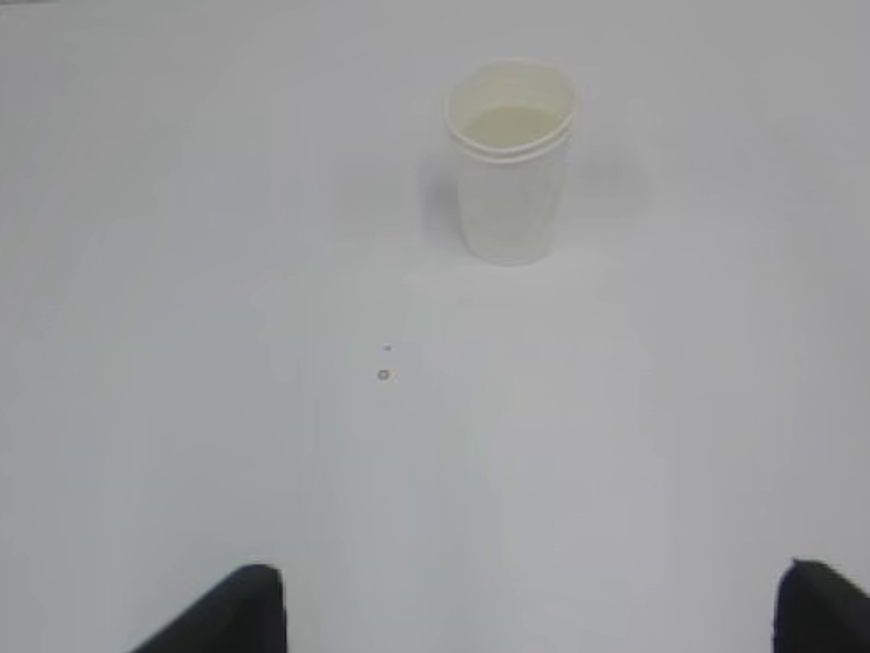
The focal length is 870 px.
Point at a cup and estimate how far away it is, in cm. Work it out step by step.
Position in the image: (511, 107)
Edge pixels: (488, 261), (516, 61)
Size in pixels = sqrt((516 - 488)^2 + (261 - 61)^2) = 202 px
True size ≈ 10.6 cm
Depth = focal length * true size / size in pixels = 870 * 10.6 / 202 = 45.7 cm
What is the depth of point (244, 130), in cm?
56.7
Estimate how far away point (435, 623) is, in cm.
36.8
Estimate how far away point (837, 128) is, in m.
0.571
